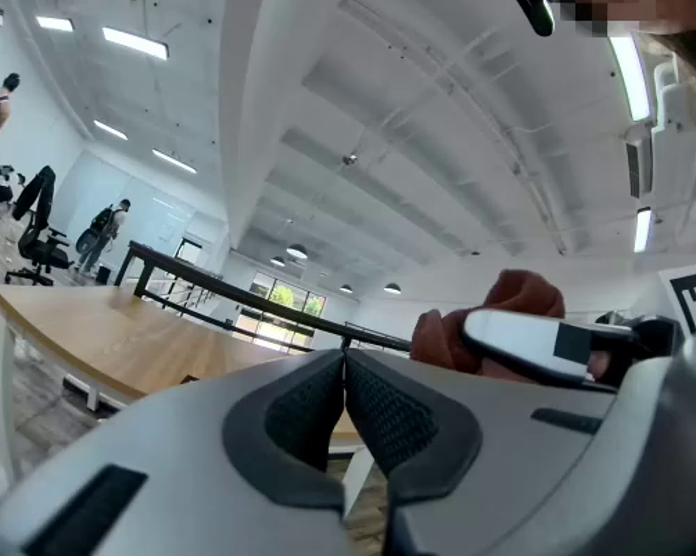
> What's the length of the vector from point 215,68 to point 172,86?
1. 0.7 m
2. 0.3 m
3. 2.8 m
4. 1.4 m
4.
> Which of point 180,78 or point 277,204 is the shorter distance from the camera?
1. point 277,204
2. point 180,78
2.
> how far between point 472,124 and point 180,78
1. 2.9 m
2. 4.8 m
2.
> What's the spatial distance between point 277,204 and point 487,132?
1. 5.4 m
2. 11.7 m
3. 2.5 m
4. 1.2 m
1.
